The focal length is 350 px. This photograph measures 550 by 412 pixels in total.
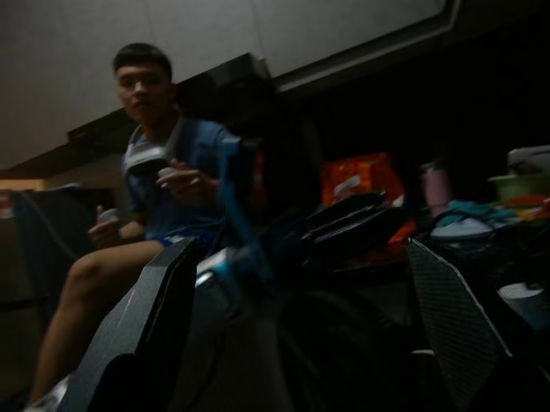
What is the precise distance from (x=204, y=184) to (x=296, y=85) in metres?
0.594

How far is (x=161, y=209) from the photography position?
1.149 meters

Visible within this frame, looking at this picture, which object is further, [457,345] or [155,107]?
[155,107]

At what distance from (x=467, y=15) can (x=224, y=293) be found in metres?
1.075

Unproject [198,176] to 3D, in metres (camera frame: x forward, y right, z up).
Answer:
(0.823, -0.174, 0.051)

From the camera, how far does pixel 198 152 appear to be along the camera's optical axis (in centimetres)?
112.6

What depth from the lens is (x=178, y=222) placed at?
1.109 meters

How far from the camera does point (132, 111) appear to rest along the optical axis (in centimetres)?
110.3

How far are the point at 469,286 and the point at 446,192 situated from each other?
1066 mm

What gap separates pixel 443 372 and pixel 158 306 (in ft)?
0.227

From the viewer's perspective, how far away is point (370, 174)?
1.107m

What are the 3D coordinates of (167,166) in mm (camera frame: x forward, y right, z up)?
(1108, -335, 98)

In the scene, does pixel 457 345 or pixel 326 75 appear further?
pixel 326 75

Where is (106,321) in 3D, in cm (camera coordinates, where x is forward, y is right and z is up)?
(7.1, -3.4, -2.5)

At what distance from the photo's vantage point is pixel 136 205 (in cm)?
127.2

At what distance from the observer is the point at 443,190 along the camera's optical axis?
103.5cm

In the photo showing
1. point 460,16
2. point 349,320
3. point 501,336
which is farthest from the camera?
point 460,16

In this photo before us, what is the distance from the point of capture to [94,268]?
800mm

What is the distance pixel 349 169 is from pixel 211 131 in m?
0.468

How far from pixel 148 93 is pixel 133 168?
0.775 ft

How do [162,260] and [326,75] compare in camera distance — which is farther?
[326,75]

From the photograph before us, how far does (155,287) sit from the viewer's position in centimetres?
7.6

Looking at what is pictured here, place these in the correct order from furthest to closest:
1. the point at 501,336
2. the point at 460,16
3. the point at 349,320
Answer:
1. the point at 460,16
2. the point at 349,320
3. the point at 501,336
